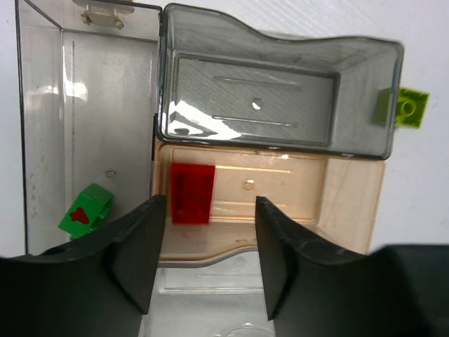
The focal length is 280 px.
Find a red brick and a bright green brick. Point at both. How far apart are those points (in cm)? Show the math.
Red brick: pixel (193, 194), depth ≈ 21.8 cm
Bright green brick: pixel (85, 210), depth ≈ 19.9 cm
Difference in the image plane ≈ 7.8 cm
Depth difference = 21.8 - 19.9 = 1.9 cm
Total distance = sqrt(difference in the image plane^2 + depth difference^2) = sqrt(7.8^2 + 1.9^2) = 8.0 cm
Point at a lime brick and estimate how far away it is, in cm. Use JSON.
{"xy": [410, 107], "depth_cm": 24.1}
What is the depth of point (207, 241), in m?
0.26
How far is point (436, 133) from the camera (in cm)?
27.3
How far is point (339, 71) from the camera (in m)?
0.24
